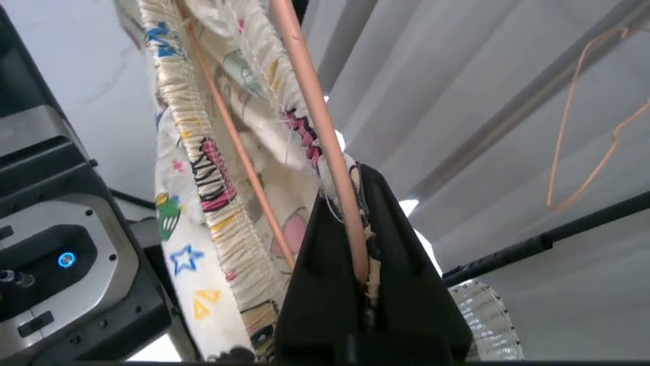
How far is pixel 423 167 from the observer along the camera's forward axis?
1201 mm

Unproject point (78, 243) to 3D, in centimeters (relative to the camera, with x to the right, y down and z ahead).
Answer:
(-26.3, 6.2, 34.3)

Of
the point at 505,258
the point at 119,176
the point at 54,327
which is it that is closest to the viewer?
the point at 54,327

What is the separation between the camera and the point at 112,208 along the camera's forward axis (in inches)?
14.54

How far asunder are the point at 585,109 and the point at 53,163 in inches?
41.63

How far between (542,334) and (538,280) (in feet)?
0.684

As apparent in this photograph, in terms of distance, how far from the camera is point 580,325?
0.932m

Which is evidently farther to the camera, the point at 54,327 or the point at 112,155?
the point at 112,155

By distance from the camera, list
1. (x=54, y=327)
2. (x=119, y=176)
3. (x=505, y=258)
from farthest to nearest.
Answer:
(x=119, y=176) > (x=505, y=258) > (x=54, y=327)

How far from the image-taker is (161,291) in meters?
0.355

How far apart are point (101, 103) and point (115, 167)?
0.925ft

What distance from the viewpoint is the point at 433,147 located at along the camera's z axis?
44.79 inches

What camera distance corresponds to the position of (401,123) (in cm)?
118.4

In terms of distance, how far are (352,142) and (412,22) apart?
531 mm

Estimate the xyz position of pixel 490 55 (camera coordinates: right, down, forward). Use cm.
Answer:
(46.1, -36.0, 88.3)

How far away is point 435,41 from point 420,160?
1.348ft

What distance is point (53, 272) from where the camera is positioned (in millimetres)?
332

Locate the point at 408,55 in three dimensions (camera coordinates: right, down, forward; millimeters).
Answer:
(281, -427, 1056)

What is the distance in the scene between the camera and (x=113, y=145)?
1.116 metres

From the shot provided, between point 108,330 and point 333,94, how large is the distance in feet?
3.910

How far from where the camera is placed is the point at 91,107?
116.4 centimetres

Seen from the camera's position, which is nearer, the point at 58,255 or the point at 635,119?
the point at 58,255
